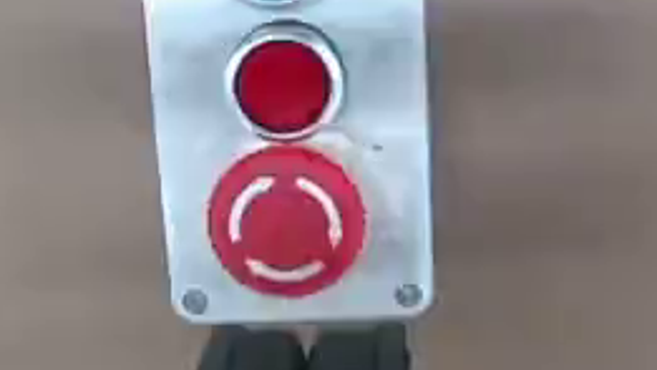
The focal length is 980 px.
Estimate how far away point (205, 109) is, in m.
0.249
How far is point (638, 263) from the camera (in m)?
0.330
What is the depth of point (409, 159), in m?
0.253
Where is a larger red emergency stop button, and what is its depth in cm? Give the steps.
Position in the image: (288, 215)
Edge pixels: (210, 221), (366, 221)
Apparent span = 366 - 210 = 156 px
Real span ≈ 3.8 cm
Distance from the camera = focal length * real span / apparent span = 980 * 3.8 / 156 = 23.9 cm
